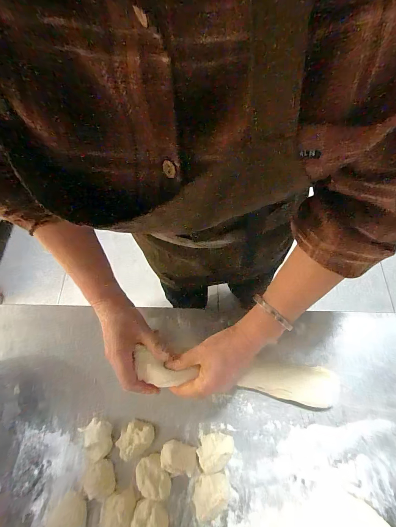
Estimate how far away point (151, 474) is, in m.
0.339
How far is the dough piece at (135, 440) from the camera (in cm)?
37.0
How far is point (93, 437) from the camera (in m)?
0.355
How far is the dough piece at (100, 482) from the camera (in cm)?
35.4
